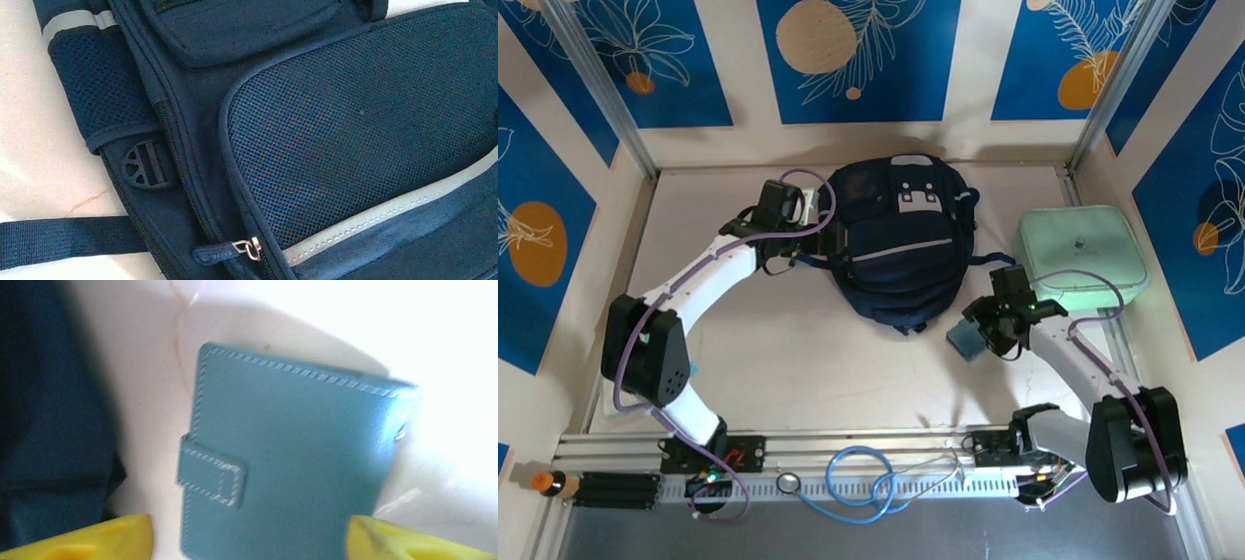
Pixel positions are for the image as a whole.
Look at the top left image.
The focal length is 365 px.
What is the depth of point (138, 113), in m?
0.20
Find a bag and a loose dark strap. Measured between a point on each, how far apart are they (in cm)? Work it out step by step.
Bag: pixel (350, 135), depth ~ 20.7 cm
Loose dark strap: pixel (46, 244), depth ~ 20.9 cm
Difference across the image ~ 18.6 cm
Depth difference = 20.9 - 20.7 = 0.2 cm
Distance = sqrt(difference across the image**2 + depth difference**2) = sqrt(18.6**2 + 0.2**2) = 18.6 cm
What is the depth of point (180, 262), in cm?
19.8
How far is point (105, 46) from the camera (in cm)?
20.6
